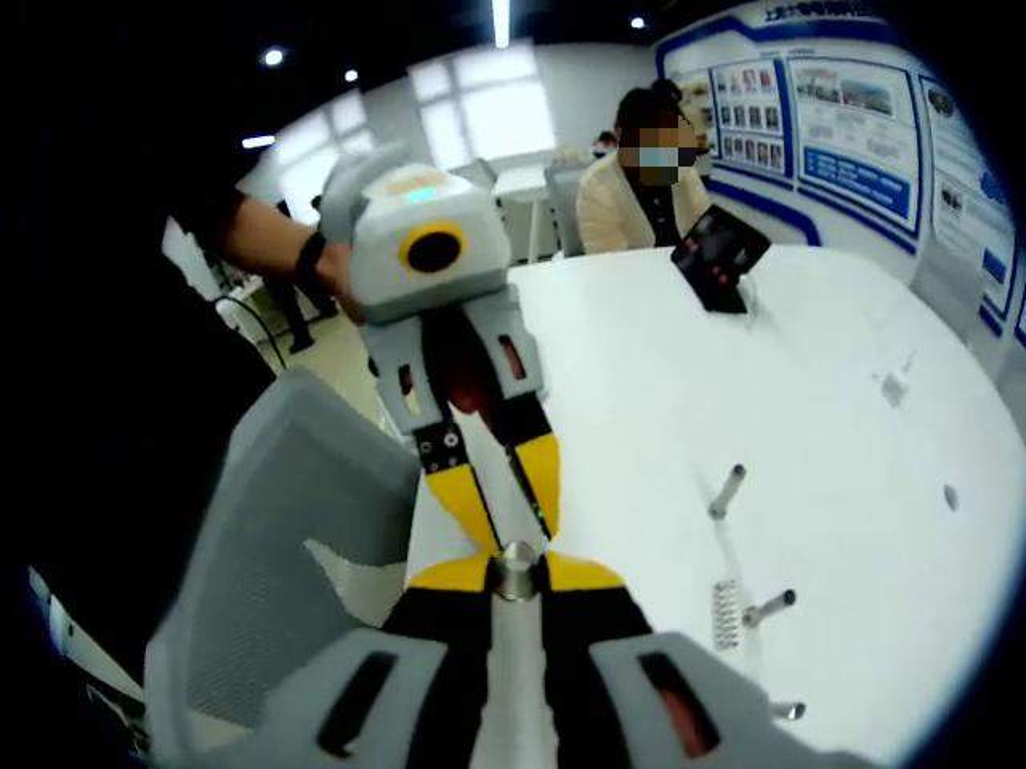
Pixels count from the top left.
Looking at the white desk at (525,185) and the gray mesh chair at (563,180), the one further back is the white desk.
